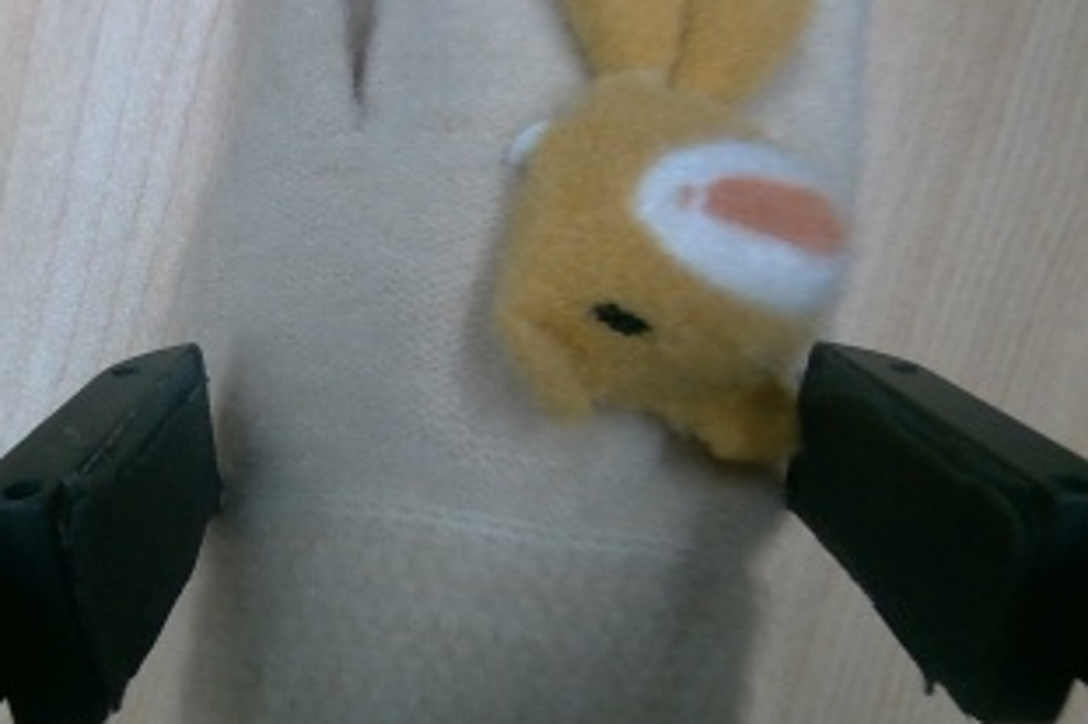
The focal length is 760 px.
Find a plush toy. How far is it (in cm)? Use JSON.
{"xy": [676, 236], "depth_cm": 7.6}
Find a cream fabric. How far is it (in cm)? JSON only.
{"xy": [474, 578], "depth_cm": 8.0}
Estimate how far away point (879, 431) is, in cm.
7.9
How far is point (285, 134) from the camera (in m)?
0.095
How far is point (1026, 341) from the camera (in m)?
0.138
